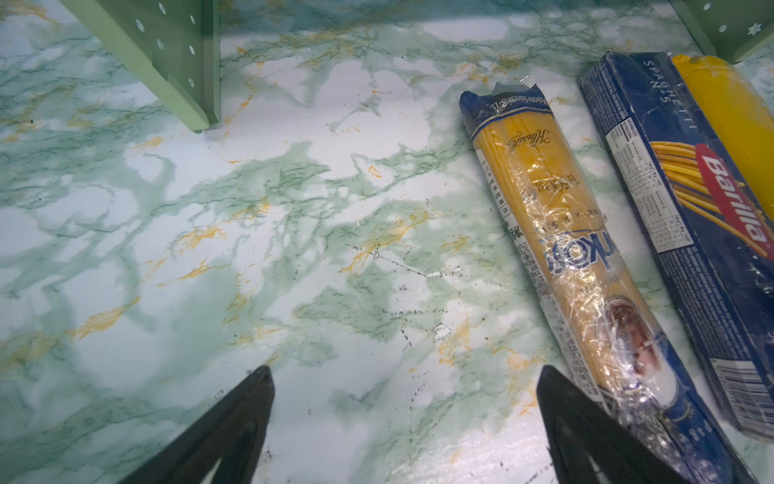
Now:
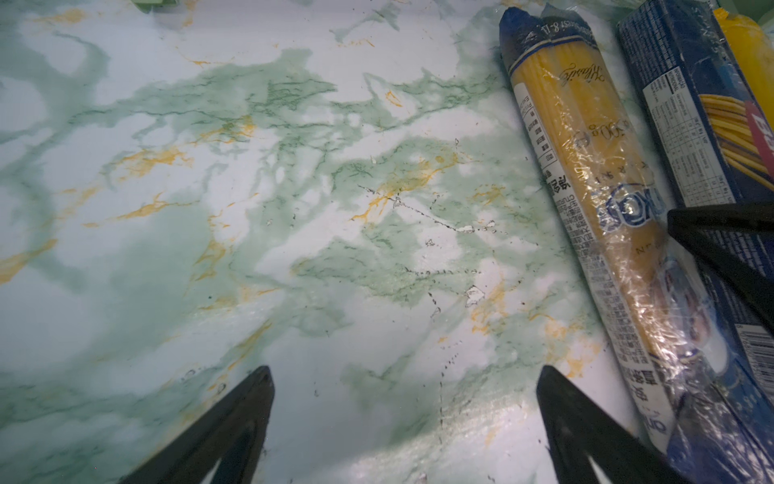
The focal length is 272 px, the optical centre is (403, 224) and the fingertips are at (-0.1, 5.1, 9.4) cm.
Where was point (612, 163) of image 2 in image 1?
[557, 214]
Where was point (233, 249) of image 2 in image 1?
[252, 298]
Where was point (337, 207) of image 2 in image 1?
[329, 262]
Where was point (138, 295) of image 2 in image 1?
[188, 334]
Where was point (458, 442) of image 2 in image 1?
[425, 459]
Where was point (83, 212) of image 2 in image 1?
[156, 276]
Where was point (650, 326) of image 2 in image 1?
[596, 360]
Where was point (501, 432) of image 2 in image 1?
[464, 453]
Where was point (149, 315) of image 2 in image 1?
[194, 349]
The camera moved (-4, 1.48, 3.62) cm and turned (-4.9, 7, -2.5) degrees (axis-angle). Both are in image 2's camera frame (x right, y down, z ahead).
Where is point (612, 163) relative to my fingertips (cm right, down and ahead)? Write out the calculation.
In image 1: (557, 214)
Lens distortion: small
With the camera's turn undone = (557, 214) rotated by (4.9, -7, 2.5) degrees = (517, 198)
Disparity in x = 517 - 612 = -95 px
Pixels from centre = 517 - 403 = 114 px
Depth = (focal length * move right - pixels from centre * move ahead) / disparity = (272 * (-4) - 114 * 3.62) / (-95) = (-1088 - 412.68) / (-95) = -1500.68 / (-95) = 15.8 cm
Right of the camera: about 12.1 cm
Down from the camera: about -3.3 cm
From the fingertips = (right, down, depth) - fingertips = (12.1, -3.3, 15.8) - (-0.1, 5.1, 9.4) = (12.2, -8.4, 6.4) cm
Is that point where the fingertips would close? no
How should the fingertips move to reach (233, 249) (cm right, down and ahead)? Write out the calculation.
In image 1: (252, 298)
Lens distortion: small
With the camera's turn undone = (252, 298) rotated by (4.9, -7, 2.5) degrees = (206, 271)
Disparity in x = 206 - 233 = -27 px
Pixels from centre = 206 - 403 = -197 px
Depth = (focal length * move right - pixels from centre * move ahead) / disparity = (272 * (-4) - (-197) * 3.62) / (-27) = (-1088 - (-713.14)) / (-27) = -374.86 / (-27) = 13.9 cm
Right of the camera = (x - centre x) * depth / focal length = (233 - 403) * 13.9 / 272 = -8.7 cm
Down from the camera = (y - centre y) * depth / focal length = (249 - 224) * 13.9 / 272 = 1.3 cm
From the fingertips = (right, down, depth) - fingertips = (-8.7, 1.3, 13.9) - (-0.1, 5.1, 9.4) = (-8.6, -3.8, 4.5) cm
Is that point where the fingertips would close? no
